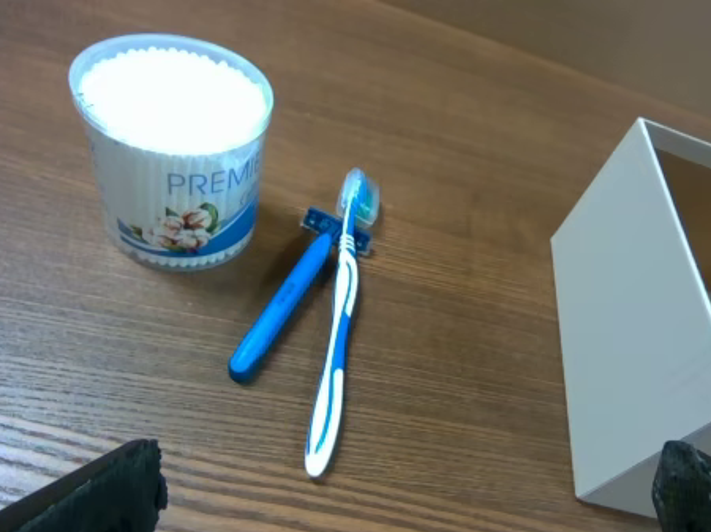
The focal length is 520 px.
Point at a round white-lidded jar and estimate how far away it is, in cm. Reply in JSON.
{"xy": [174, 100], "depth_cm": 22.0}
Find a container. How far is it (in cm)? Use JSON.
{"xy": [169, 191], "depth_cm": 21.7}
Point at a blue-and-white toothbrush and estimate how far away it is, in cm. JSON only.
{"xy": [359, 194], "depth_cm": 30.6}
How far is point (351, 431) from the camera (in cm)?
23.2
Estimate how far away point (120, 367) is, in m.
0.218
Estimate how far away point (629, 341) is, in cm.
23.8
